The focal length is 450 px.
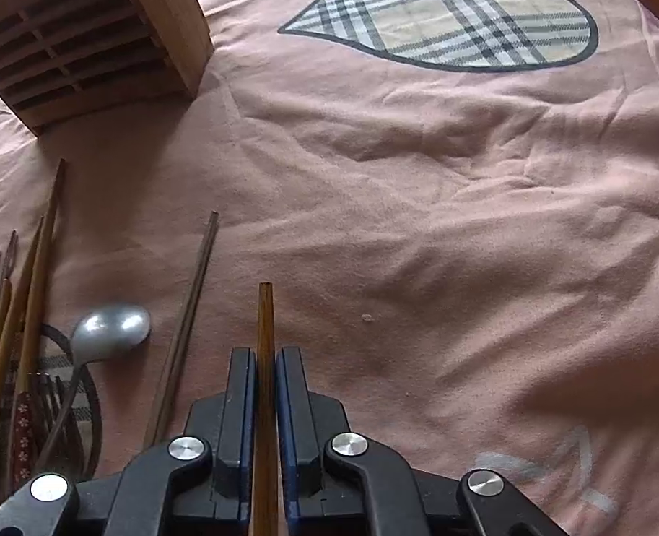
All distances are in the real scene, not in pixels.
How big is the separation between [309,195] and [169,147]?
9.2cm

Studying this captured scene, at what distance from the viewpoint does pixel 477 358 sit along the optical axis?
13.6cm

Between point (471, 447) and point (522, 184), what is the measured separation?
10.1cm

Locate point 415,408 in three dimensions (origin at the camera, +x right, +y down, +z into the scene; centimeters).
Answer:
(2.8, 4.5, 13.6)

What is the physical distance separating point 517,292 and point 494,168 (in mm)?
58

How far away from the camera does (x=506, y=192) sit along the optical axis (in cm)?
16.4

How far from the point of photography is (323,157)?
19.5cm

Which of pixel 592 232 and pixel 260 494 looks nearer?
pixel 260 494

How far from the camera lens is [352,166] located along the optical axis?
18.8cm

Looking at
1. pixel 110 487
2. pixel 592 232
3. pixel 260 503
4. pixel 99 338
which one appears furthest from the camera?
pixel 99 338

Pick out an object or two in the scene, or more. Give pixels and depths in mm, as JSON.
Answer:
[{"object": "chopstick", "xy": [266, 327], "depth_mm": 132}, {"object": "wooden rack", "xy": [90, 18], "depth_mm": 187}]

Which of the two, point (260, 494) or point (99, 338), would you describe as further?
point (99, 338)

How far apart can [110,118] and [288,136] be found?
0.428 feet

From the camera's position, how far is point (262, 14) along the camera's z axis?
0.276 metres

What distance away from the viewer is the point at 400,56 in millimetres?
221

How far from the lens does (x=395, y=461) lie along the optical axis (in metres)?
0.076

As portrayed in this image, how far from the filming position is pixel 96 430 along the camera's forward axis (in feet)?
0.502

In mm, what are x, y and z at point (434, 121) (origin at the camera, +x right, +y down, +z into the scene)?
(49, -65, 191)
